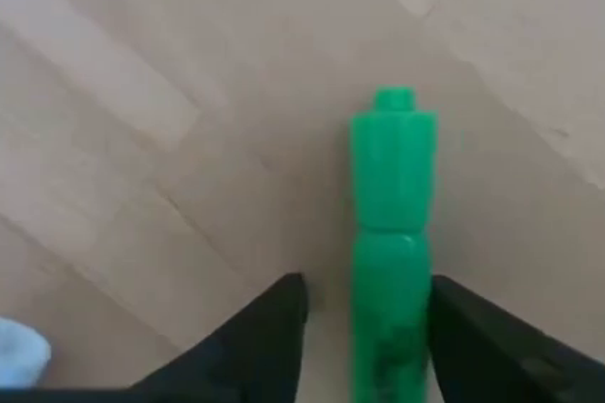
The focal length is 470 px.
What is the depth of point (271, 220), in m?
0.100
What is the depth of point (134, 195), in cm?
9.7
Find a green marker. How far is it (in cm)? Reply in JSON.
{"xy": [389, 298], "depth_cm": 9.4}
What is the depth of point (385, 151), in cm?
9.1
